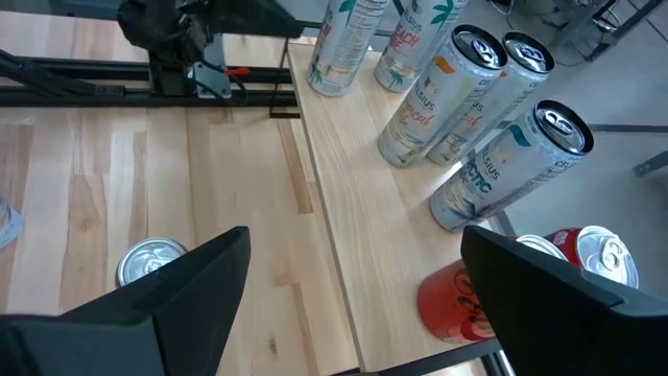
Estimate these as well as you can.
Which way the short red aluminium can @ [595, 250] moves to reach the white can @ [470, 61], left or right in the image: left.
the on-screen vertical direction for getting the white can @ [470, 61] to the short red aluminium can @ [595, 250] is down
